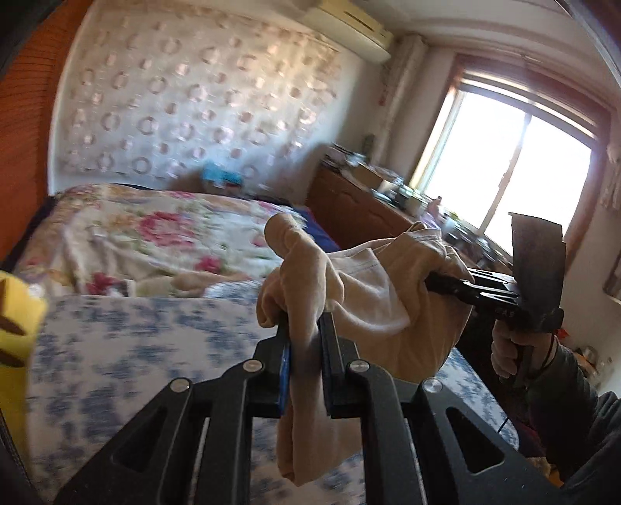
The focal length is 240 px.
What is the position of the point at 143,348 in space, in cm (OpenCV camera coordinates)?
(-18.0, 9.9, 20.1)

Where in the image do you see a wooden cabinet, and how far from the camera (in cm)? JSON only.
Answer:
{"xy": [349, 209], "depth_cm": 184.9}

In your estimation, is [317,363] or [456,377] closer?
[317,363]

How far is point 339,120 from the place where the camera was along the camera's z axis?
197.6 cm

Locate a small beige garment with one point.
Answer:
(372, 298)

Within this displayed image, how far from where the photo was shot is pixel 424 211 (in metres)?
1.524

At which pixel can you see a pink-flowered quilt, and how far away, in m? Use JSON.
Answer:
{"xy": [155, 237], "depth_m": 0.770}

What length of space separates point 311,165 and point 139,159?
151.9 cm

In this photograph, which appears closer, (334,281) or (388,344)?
(334,281)

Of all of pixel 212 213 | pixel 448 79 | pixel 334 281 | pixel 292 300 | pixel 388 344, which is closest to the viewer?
pixel 292 300

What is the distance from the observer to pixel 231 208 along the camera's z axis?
117.8 centimetres

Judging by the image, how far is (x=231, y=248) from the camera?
3.017 ft

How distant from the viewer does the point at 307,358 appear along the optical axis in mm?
104

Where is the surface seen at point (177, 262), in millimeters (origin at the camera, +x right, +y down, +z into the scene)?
(-435, 15, 712)

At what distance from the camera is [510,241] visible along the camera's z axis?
48.59 inches

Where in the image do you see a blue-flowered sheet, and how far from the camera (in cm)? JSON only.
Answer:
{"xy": [128, 349], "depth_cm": 19.0}

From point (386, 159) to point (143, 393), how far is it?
90.01 inches

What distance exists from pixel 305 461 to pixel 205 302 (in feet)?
0.815

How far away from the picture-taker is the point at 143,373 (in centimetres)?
18.0

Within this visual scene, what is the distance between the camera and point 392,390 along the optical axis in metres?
0.064

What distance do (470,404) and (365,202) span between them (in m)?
1.585
